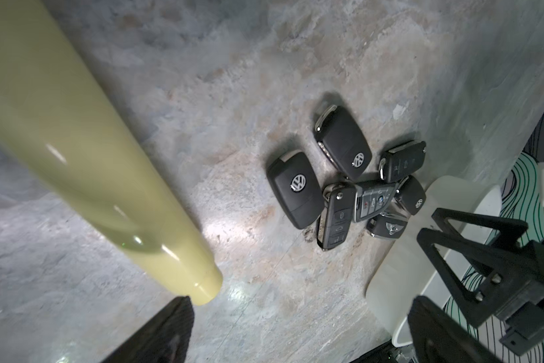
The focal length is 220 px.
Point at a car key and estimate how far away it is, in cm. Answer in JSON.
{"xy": [339, 136], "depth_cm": 17.0}
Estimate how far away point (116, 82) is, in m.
0.101
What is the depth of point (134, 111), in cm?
10.8
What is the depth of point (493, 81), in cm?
31.9
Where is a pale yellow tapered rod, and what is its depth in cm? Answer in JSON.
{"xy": [53, 121], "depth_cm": 7.3}
